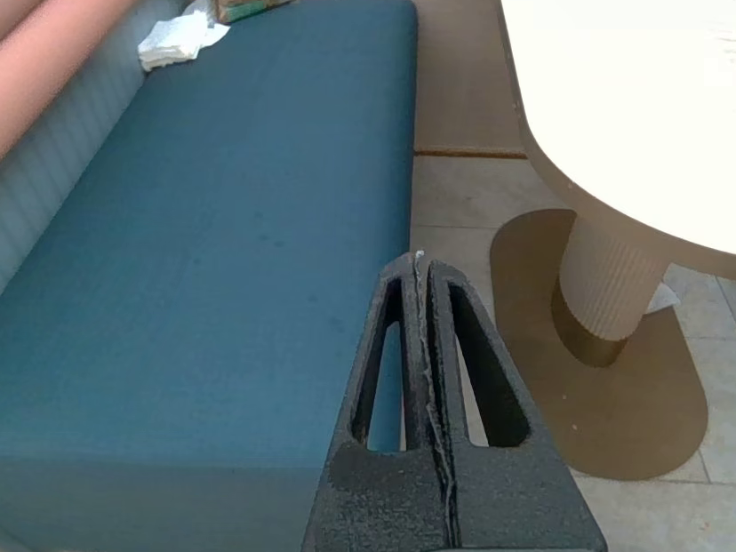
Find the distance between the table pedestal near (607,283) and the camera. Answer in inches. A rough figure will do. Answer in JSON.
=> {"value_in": 41}
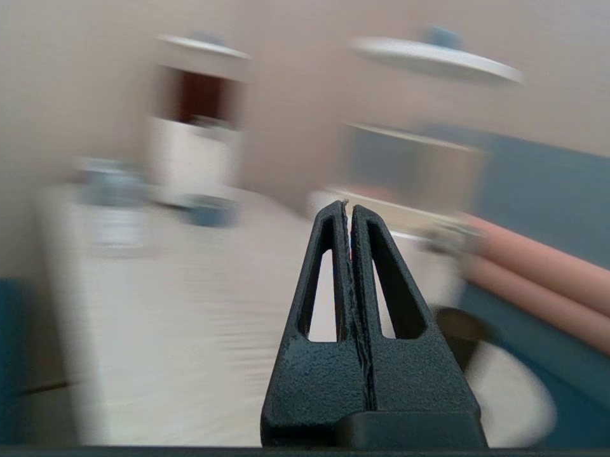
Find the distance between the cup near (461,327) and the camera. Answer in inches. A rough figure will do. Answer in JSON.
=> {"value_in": 19}
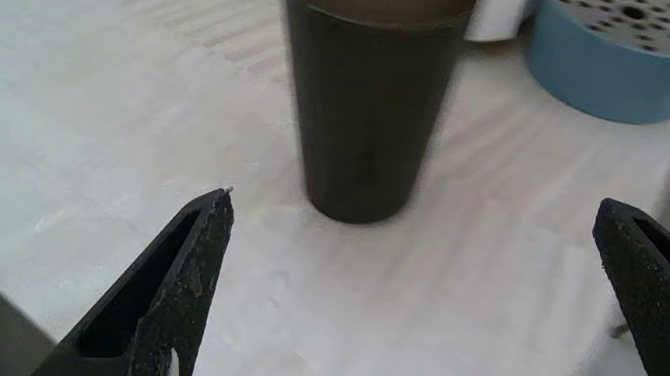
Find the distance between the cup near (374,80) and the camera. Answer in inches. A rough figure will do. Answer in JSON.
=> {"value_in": 8}
